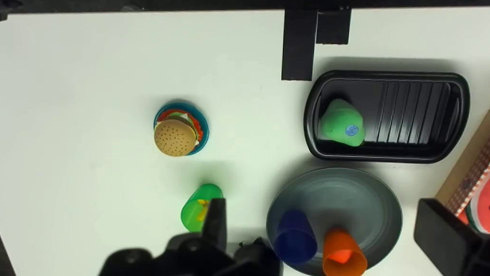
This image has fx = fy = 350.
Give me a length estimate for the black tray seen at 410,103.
25.7 centimeters
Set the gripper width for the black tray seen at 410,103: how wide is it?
15.0 centimeters
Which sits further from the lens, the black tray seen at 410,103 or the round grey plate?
The round grey plate
